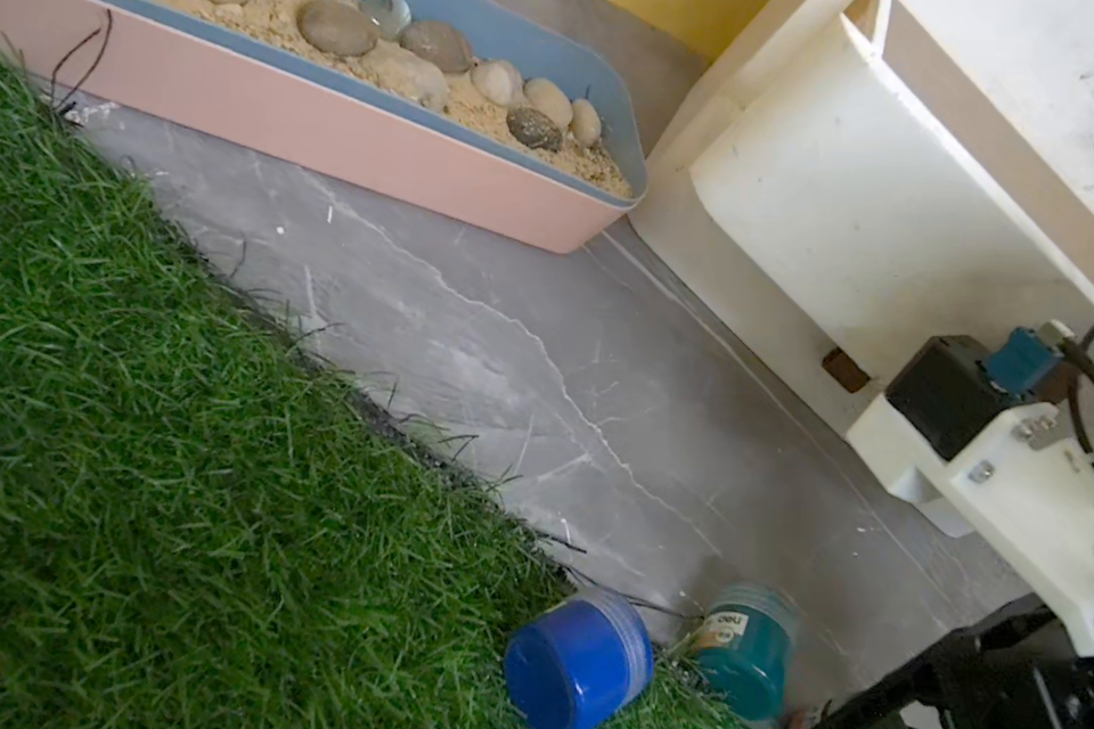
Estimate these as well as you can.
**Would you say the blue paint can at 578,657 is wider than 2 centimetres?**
Yes.

